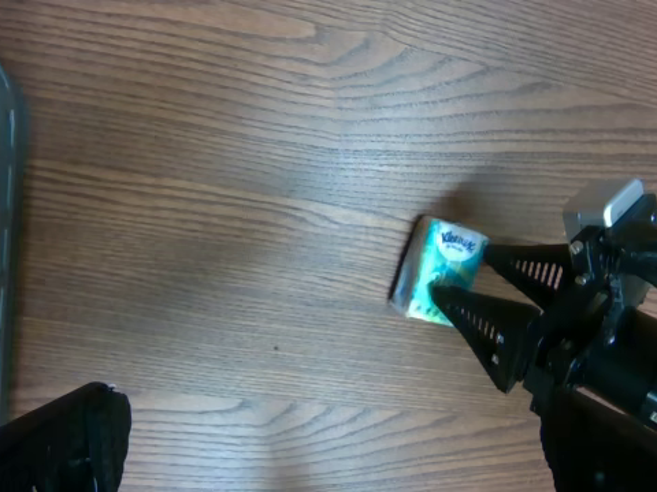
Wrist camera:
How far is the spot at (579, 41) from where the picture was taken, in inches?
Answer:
13.3 inches.
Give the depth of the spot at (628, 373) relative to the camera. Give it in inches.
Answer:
9.3 inches.
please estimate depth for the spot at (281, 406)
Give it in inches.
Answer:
14.0 inches.
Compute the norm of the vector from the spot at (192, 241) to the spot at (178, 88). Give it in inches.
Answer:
4.2 inches.
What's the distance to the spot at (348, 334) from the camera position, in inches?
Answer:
13.9 inches.
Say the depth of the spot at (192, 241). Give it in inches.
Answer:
12.7 inches.
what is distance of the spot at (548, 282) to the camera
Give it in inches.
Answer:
12.3 inches.
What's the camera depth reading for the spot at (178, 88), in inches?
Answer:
11.9 inches.
